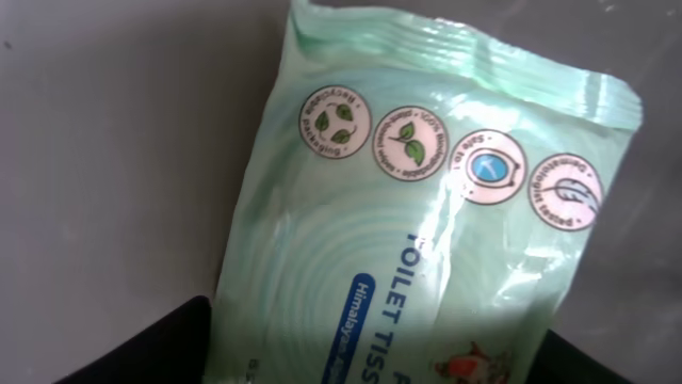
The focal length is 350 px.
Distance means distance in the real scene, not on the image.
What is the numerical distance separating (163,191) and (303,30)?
0.222 ft

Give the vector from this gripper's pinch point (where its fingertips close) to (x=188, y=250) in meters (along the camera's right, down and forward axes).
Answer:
(-0.048, -0.015, 0.015)

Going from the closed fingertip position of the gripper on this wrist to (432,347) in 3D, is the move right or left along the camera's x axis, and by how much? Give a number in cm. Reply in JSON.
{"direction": "right", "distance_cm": 1.8}

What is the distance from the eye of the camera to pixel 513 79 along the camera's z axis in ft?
0.231

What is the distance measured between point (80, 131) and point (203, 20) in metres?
0.052

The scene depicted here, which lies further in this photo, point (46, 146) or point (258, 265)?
point (46, 146)

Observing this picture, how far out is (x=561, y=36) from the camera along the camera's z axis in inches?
4.59

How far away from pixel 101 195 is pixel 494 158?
0.115 m

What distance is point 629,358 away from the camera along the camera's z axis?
126mm

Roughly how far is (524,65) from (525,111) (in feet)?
0.033

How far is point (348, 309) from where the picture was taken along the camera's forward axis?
6.5cm

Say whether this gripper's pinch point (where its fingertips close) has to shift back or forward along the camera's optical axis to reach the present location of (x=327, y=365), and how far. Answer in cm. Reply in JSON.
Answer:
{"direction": "back", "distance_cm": 2.9}

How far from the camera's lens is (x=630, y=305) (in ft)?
0.414

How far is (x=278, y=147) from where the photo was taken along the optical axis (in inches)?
2.85

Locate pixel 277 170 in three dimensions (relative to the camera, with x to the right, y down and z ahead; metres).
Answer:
(-0.013, -0.005, 0.072)

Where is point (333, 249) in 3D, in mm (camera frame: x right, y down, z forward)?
(-2, 11, 66)

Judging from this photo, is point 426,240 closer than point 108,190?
Yes

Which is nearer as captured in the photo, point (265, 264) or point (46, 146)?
point (265, 264)

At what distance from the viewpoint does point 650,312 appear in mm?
127

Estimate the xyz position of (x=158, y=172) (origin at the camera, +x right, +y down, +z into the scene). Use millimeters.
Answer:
(-57, -6, 107)

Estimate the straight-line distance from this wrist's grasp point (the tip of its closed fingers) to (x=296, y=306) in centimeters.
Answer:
3.1

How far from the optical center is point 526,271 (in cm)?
6.4

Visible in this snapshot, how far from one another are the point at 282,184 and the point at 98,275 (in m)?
0.085

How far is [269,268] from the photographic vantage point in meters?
0.069
